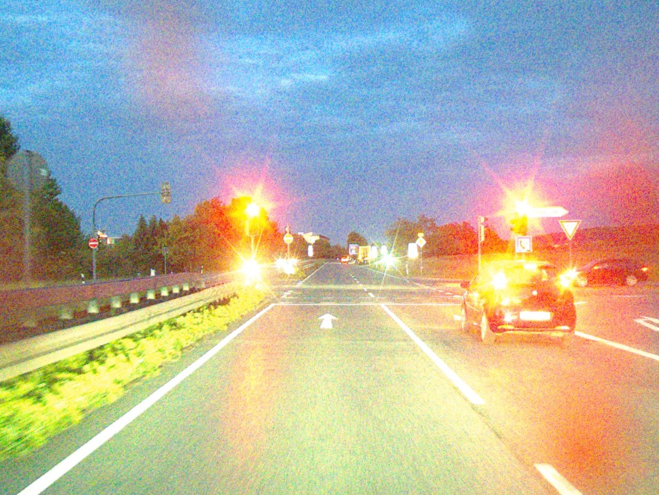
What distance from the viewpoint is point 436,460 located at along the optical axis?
670cm

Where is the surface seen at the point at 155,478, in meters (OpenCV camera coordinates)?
(-1.22, 1.54, 6.23)

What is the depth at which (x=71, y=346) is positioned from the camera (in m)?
9.89

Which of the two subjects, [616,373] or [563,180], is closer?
[616,373]

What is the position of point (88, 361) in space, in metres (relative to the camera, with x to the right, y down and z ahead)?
(-2.91, 1.31, 10.78)

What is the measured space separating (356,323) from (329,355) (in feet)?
21.4

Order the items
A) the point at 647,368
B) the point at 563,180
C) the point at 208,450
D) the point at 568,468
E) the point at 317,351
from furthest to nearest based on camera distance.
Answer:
the point at 563,180
the point at 317,351
the point at 647,368
the point at 208,450
the point at 568,468

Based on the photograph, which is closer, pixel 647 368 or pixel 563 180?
pixel 647 368

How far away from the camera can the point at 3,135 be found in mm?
62466

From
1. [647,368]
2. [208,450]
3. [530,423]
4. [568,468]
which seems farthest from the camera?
[647,368]

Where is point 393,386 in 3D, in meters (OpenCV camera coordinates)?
(0.76, 1.57, 10.43)

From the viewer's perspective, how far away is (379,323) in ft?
67.5

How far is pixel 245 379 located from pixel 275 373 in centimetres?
72

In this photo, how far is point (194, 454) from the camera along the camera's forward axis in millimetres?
6925

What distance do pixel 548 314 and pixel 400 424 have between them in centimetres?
779

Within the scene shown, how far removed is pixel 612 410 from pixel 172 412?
4.45 metres

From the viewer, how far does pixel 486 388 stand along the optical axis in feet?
34.0

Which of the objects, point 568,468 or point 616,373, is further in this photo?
point 616,373

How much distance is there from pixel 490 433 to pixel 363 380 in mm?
3497

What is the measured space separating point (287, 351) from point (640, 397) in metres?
6.35

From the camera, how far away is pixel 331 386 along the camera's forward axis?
35.0ft

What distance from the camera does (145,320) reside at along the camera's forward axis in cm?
1282

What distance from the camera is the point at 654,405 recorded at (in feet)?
30.2
